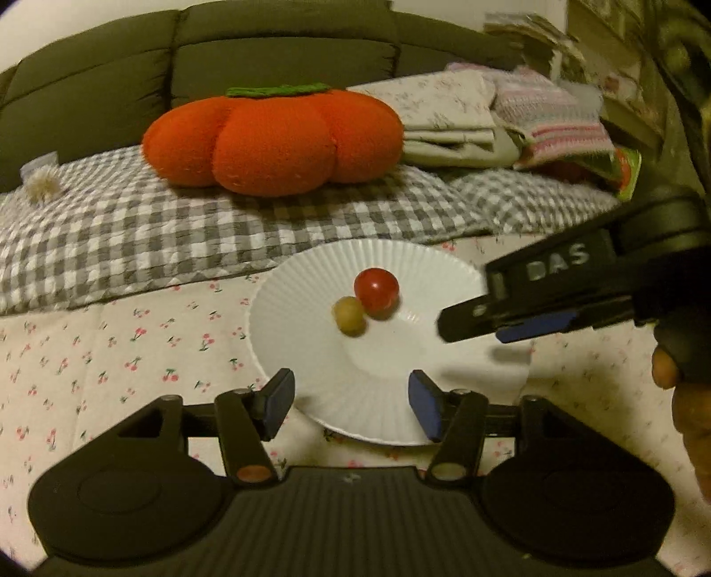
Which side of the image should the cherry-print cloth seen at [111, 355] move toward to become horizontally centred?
right
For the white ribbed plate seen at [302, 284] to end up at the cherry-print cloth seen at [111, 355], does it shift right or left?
left
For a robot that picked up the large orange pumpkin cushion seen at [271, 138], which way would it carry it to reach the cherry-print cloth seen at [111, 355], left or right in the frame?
left
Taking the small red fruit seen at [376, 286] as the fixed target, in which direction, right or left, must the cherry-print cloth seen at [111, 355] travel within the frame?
right
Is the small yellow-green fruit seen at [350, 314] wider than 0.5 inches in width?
yes
